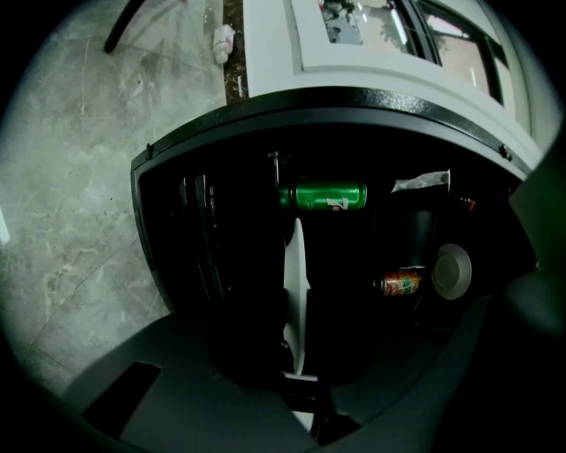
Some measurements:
<question>camera to the green can located at 323,195 distance pls
A: 0.20 metres
B: 0.98 metres
C: 0.34 metres
D: 0.57 metres</question>
<answer>A</answer>
<question>Range to the point at 386,272?
A: 0.40 metres
B: 0.27 metres</question>
<answer>B</answer>
<question>Which of the point at 324,187 and the point at 251,111 is the camera farther from?
A: the point at 324,187
B: the point at 251,111</question>
<answer>A</answer>
<question>Distance of the point at 251,111 relative to the green can located at 323,195?
A: 0.08 metres
B: 0.26 metres
C: 0.46 metres
D: 0.15 metres</question>
<answer>D</answer>
<question>Work out how far the point at 264,126 is from the camera's viewpoint.
A: 0.14 metres
B: 0.03 metres
C: 0.05 metres
D: 0.08 metres</question>
<answer>D</answer>
<question>How far away from the viewer does the point at 216,136 sit?
A: 0.15 metres
B: 0.09 metres</question>
<answer>B</answer>
<question>Tell me the distance from the camera to the point at 207,117.
A: 0.24 metres
B: 0.09 metres
C: 0.05 metres
D: 0.15 metres</question>
<answer>B</answer>
<question>How far away from the viewer does the point at 311,112 sit?
A: 0.02 metres
B: 0.07 metres
C: 0.14 metres
D: 0.04 metres</question>
<answer>B</answer>
